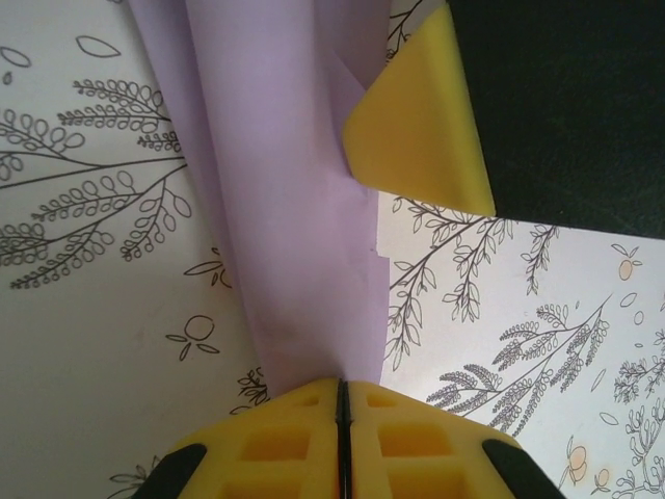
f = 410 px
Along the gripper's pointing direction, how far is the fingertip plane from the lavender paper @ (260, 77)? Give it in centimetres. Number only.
2.0
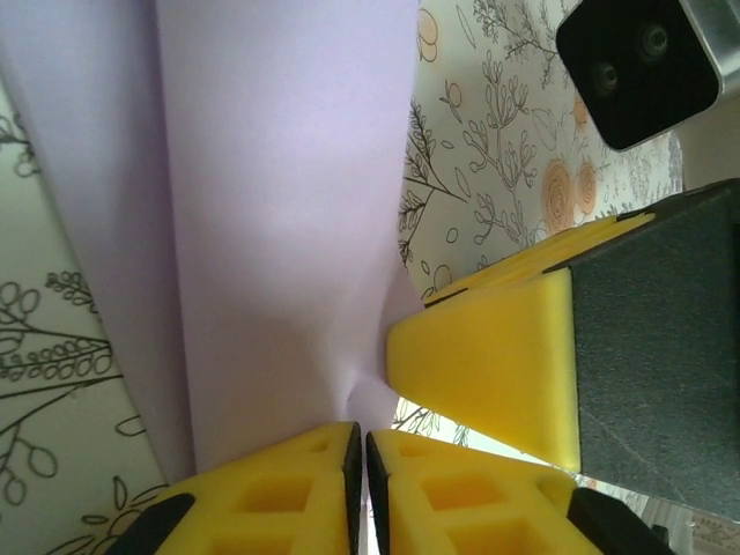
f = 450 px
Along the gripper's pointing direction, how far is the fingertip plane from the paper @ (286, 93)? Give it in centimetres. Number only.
2.2
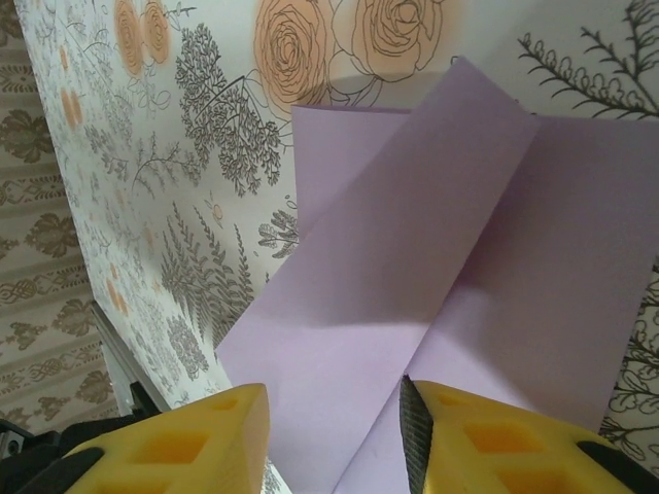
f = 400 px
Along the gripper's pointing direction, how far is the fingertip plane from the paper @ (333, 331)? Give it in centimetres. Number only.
2.5
